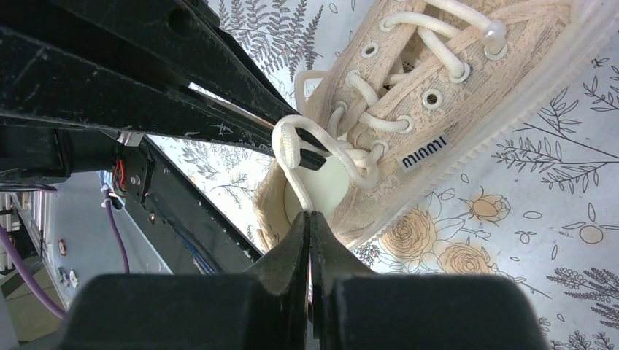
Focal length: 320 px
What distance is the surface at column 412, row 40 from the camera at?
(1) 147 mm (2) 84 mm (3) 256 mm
(1)
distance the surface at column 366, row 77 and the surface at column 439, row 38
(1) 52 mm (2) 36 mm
(2)
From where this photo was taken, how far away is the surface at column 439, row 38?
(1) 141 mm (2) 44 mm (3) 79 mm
(1)
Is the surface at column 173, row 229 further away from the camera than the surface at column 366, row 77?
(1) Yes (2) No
(1)
